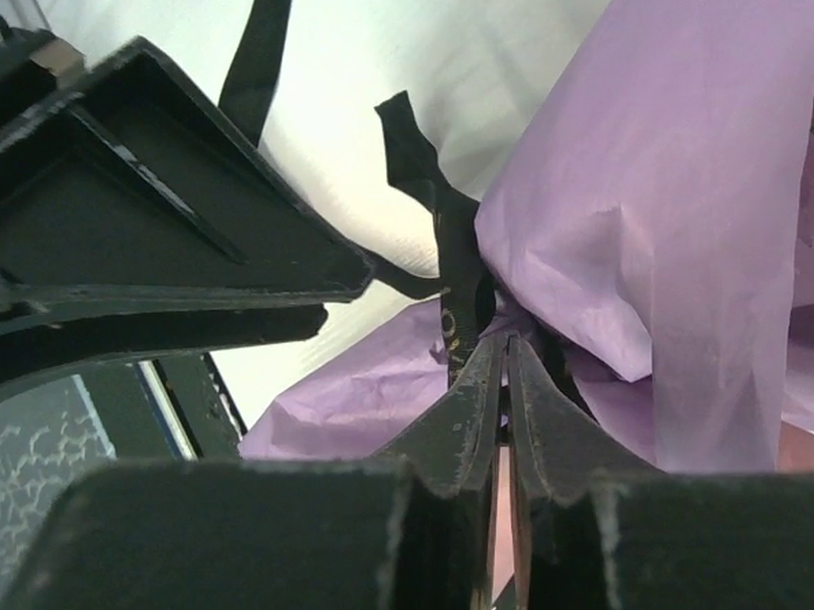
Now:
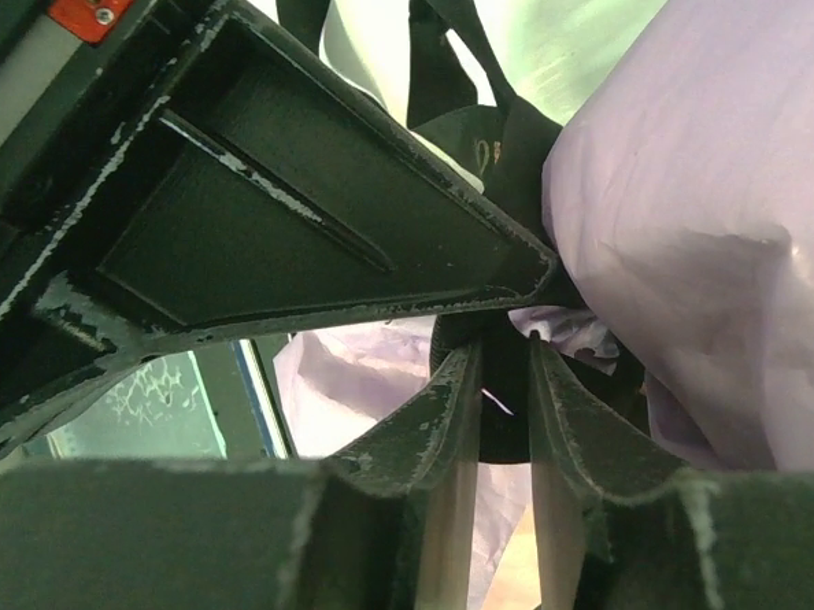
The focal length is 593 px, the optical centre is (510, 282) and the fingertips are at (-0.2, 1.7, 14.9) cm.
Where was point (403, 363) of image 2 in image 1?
[368, 412]
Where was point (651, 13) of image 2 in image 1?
[544, 97]
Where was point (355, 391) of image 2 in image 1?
[329, 445]
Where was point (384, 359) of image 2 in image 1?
[350, 413]
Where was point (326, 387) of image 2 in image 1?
[302, 448]
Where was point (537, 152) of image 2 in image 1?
[472, 211]
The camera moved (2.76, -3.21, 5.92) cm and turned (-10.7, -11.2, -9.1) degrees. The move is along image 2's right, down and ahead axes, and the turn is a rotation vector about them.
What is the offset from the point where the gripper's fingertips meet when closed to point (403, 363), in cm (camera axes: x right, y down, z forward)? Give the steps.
Same point in image 1: (368, 412)
Lens distortion: small
Corrected for the turn = (368, 412) rotated by (10.7, 11.2, 9.1) degrees = (479, 283)
Shift in y = 283 − 363 = -80 px
Pixels from centre = 283 − 282 = 1 px
Depth = (focal length × move down − pixels from centre × move ahead) / shift = (593 × (-3.21) − 1 × 5.92) / (-80) = (-1903.53 − 5.92) / (-80) = -1909.45 / (-80) = 23.9 cm
Right of the camera = (x − centre x) × depth / focal length = (403 − 510) × 23.9 / 593 = -4.3 cm
Down from the camera = (y − centre y) × depth / focal length = (363 − 282) × 23.9 / 593 = 3.3 cm
Offset = (right, down, depth) − fingertips = (-4.3, 3.3, 23.9) − (-0.2, 1.7, 14.9) = (-4.1, 1.6, 9.0) cm
Between the fingers? no
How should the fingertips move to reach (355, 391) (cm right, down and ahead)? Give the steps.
Same point in image 1: (329, 445)
Lens distortion: small
Corrected for the turn = (329, 445) rotated by (10.7, 11.2, 9.1) degrees = (440, 307)
Shift in x = 440 − 355 = 85 px
Pixels from centre = 440 − 510 = -70 px
Depth = (focal length × move right − pixels from centre × move ahead) / shift = (593 × 2.76 − (-70) × 5.92) / 85 = (1636.68 − (-414.4)) / 85 = 2051.08 / 85 = 24.1 cm
Right of the camera = (x − centre x) × depth / focal length = (355 − 510) × 24.1 / 593 = -6.3 cm
Down from the camera = (y − centre y) × depth / focal length = (391 − 282) × 24.1 / 593 = 4.4 cm
Offset = (right, down, depth) − fingertips = (-6.3, 4.4, 24.1) − (-0.2, 1.7, 14.9) = (-6.1, 2.7, 9.2) cm
Between the fingers? no
